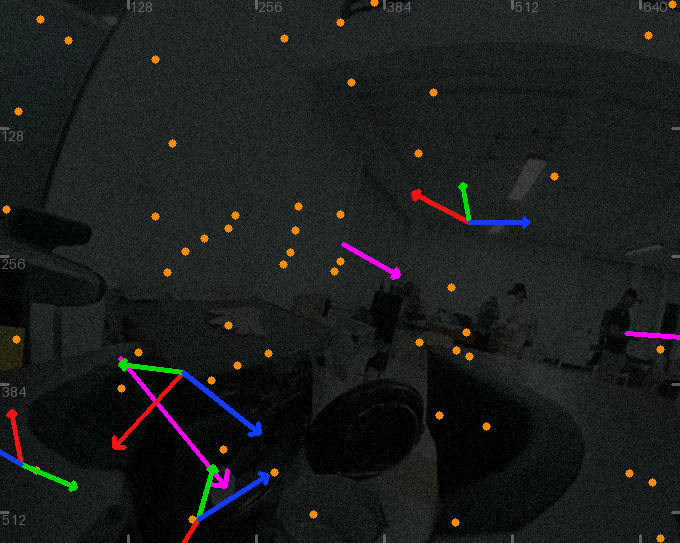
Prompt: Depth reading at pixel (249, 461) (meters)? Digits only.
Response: 0.75

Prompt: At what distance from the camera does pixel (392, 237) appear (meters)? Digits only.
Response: 4.84

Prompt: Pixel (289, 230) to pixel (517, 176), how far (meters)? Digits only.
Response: 3.07

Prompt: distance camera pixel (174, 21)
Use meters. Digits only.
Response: 0.62

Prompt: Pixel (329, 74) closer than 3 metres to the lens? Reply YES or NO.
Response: YES

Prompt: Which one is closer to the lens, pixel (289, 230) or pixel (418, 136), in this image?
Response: pixel (289, 230)

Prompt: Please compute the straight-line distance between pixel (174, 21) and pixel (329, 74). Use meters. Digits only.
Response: 1.14

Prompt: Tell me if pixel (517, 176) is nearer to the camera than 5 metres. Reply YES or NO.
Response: YES

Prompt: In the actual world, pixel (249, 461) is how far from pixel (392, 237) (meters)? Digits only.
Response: 4.49

